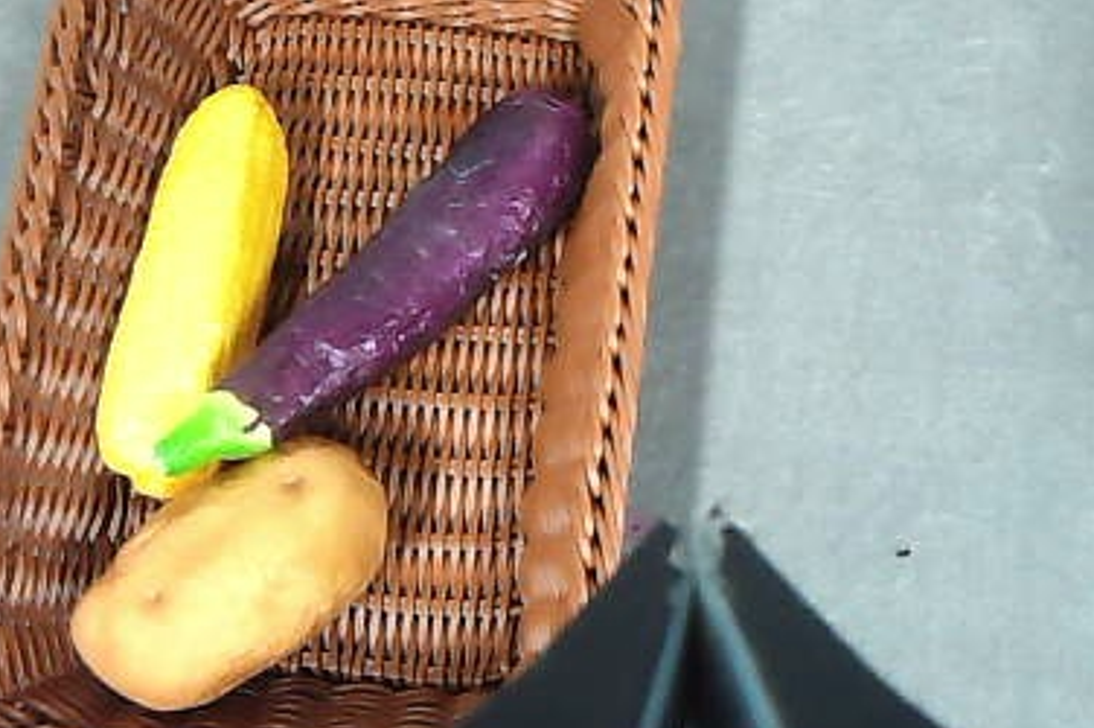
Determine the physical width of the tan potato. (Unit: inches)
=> About 2.2 inches.
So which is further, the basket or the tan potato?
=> The basket.
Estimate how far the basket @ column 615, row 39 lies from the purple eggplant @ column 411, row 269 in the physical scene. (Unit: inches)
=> About 4.0 inches.
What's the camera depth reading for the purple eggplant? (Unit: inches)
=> About 15.5 inches.
